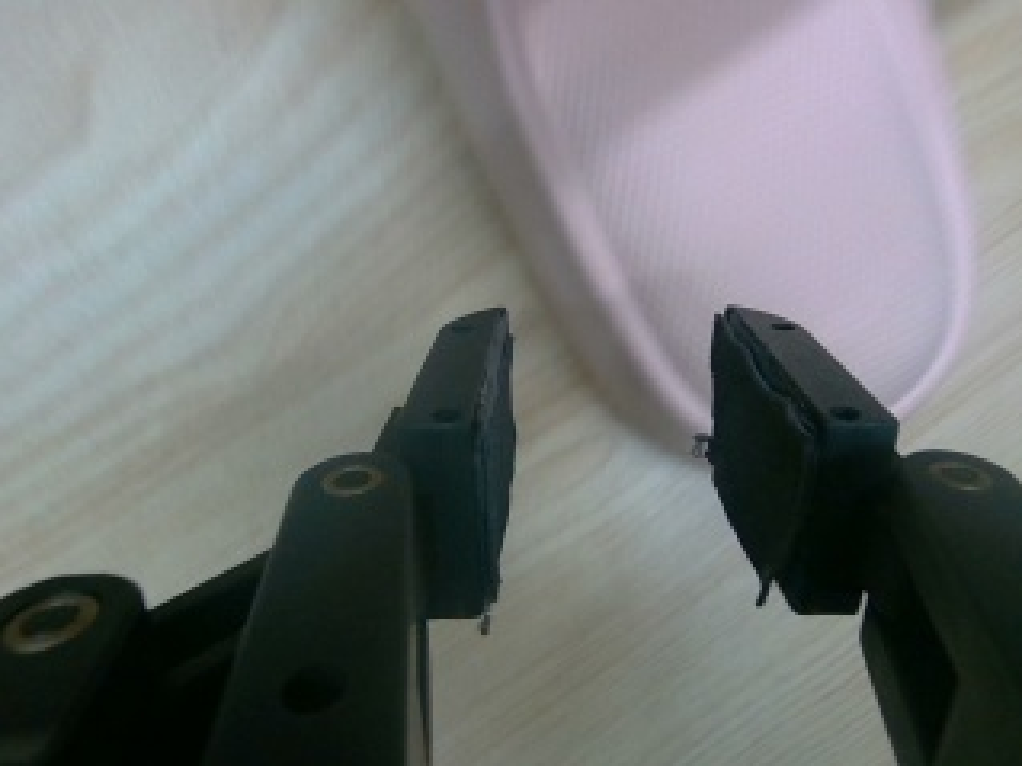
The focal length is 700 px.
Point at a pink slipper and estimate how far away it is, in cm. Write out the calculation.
Pixel: (719, 136)
Opposite edges: (514, 221), (969, 221)
Apparent span = 969 - 514 = 455 px
True span: about 11.1 cm
Distance = focal length * true span / apparent span = 700 * 11.1 / 455 = 17.1 cm
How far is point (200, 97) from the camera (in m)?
0.15
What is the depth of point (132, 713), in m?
0.06
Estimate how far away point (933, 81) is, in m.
0.17
